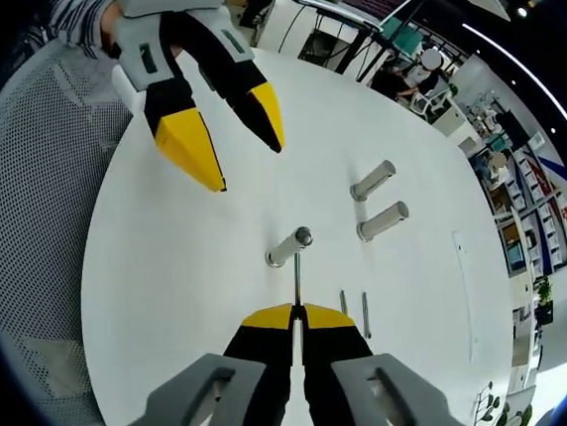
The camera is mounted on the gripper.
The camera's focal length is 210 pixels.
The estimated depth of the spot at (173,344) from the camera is 5 inches.
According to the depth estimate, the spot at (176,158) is 4 inches from the camera.
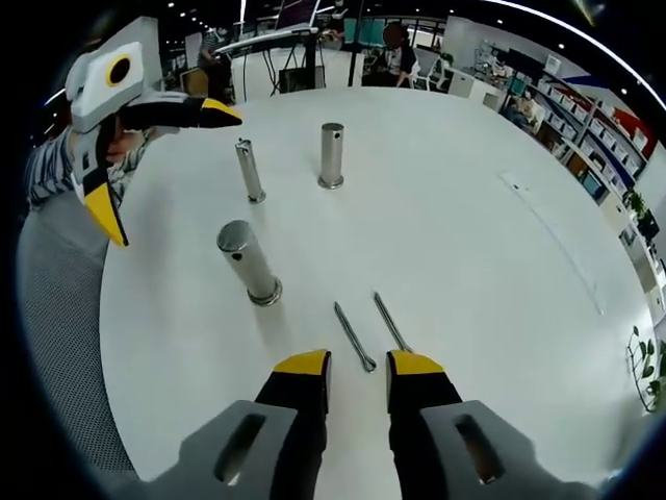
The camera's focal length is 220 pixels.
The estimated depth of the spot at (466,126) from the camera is 16 inches.
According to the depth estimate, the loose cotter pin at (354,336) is 5 inches from the camera.
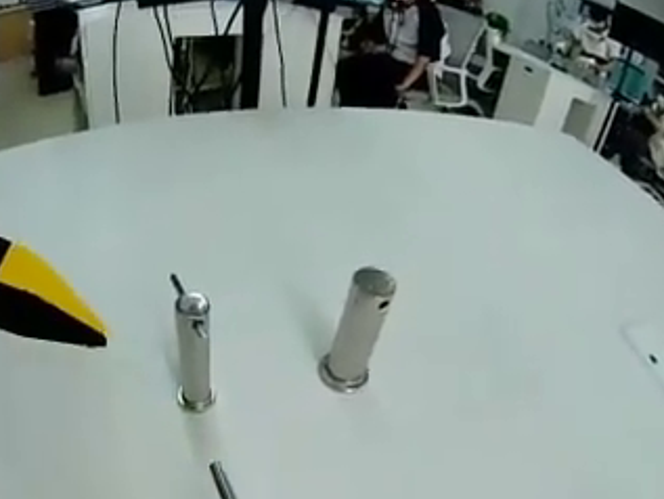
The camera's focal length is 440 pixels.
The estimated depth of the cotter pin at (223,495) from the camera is 6 inches.
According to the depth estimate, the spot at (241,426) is 7 inches from the camera.
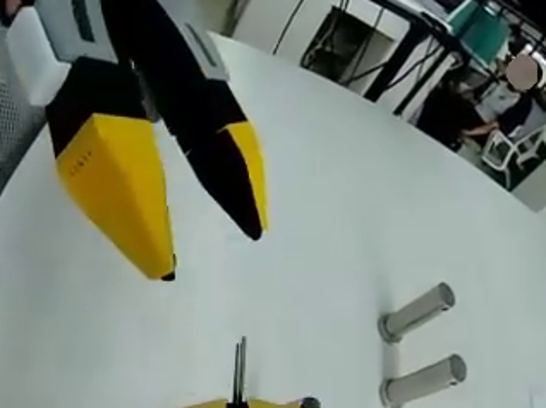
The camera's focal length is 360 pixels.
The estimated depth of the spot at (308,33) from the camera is 73 inches.
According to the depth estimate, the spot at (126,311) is 7 inches from the camera.
